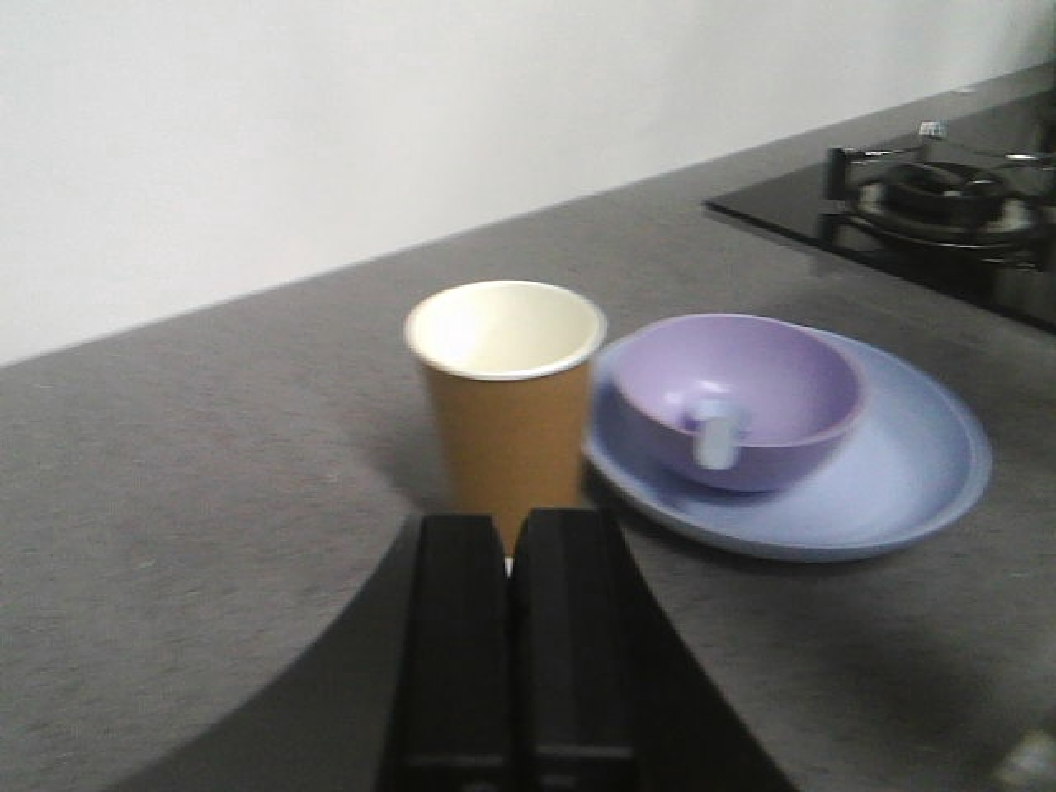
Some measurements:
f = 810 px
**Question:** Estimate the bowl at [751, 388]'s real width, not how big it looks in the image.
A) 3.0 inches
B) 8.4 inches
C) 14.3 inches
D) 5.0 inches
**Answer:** D

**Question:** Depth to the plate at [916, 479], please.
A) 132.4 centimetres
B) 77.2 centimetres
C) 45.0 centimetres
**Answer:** C

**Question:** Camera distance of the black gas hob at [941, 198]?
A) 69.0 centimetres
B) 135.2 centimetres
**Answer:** A

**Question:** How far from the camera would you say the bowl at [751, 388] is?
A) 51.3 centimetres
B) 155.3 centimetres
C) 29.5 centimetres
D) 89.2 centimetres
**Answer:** A

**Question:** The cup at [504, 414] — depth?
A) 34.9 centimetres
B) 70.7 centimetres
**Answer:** A

